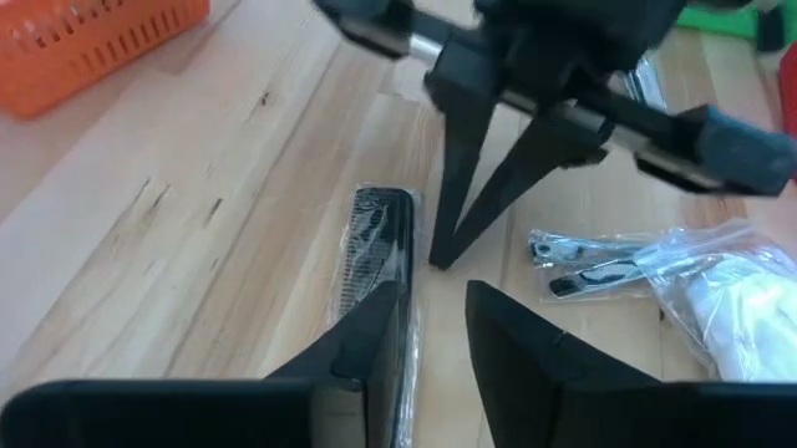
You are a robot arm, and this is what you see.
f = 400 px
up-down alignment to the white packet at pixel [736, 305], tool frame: 3.3 centimetres down.
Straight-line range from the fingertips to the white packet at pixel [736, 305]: 14.5 centimetres.
